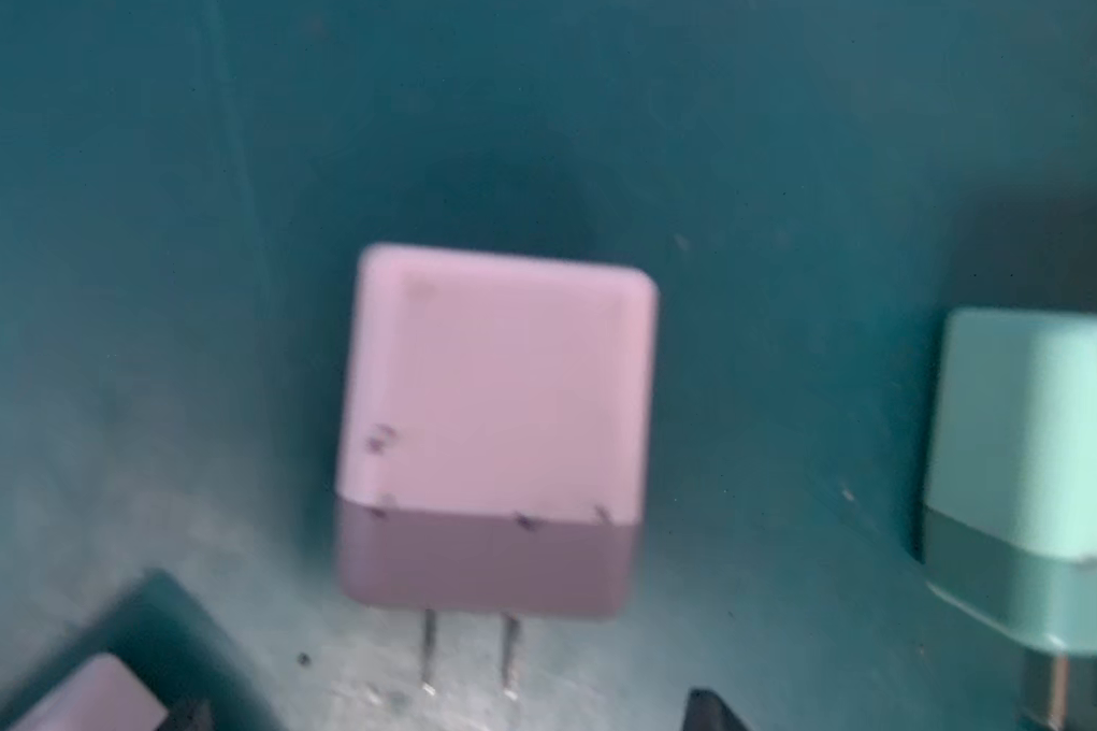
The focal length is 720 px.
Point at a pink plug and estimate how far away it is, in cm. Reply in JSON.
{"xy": [494, 427], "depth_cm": 9.6}
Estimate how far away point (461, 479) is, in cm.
9.6
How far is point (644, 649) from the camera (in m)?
0.126
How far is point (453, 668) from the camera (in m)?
0.124
